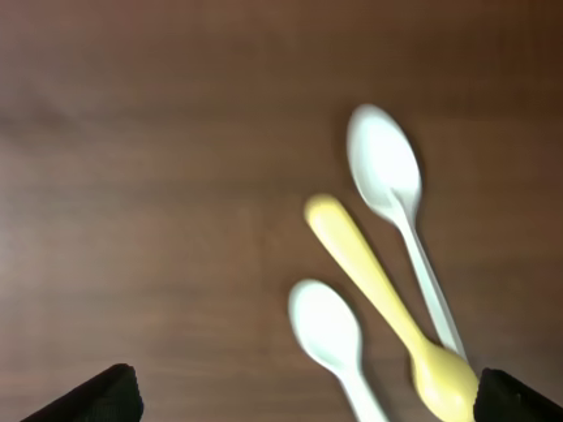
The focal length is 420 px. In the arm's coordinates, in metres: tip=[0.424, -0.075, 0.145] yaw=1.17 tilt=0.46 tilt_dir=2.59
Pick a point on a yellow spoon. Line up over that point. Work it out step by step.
Yellow spoon: pixel (445, 377)
Where the gripper would land: (287, 300)
Gap right in the image ≈ 0.090 m
Gap up in the image ≈ -0.043 m
Image right, in the arm's axes = (cos(yaw), sin(yaw)) = (cos(1.17), sin(1.17)) = (0.390, 0.921)
Image up, in the arm's axes = (-sin(yaw), cos(yaw)) = (-0.921, 0.390)
Move = gap right · image right + gap up · image up = 0.090 · (0.390, 0.921) + (-0.043) · (-0.921, 0.390) = (0.075, 0.066) m
Target = tip + move = (0.424, -0.075) + (0.075, 0.066) = (0.499, -0.009) m
Distance to move = √(0.075² + 0.066²) = 0.100 m
Lined up before the move (within 0.02 m)? 0.100 ≥ 0.02, so no
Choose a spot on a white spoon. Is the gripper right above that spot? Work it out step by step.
White spoon: pixel (381, 155)
Where the gripper would land: (287, 300)
Gap right in the image ≈ 0.052 m
Gap up in the image ≈ 0.083 m
Image right, in the arm's axes = (cos(yaw), sin(yaw)) = (cos(1.17), sin(1.17)) = (0.390, 0.921)
Image up, in the arm's axes = (-sin(yaw), cos(yaw)) = (-0.921, 0.390)
Move = gap right · image right + gap up · image up = 0.052 · (0.390, 0.921) + 0.083 · (-0.921, 0.390) = (-0.056, 0.080) m
Target = tip + move = (0.424, -0.075) + (-0.056, 0.080) = (0.368, 0.005) m
Distance to move = √((-0.056)² + 0.080²) = 0.098 m
Lined up (within 0.02 m)? 0.098 ≥ 0.02, so no
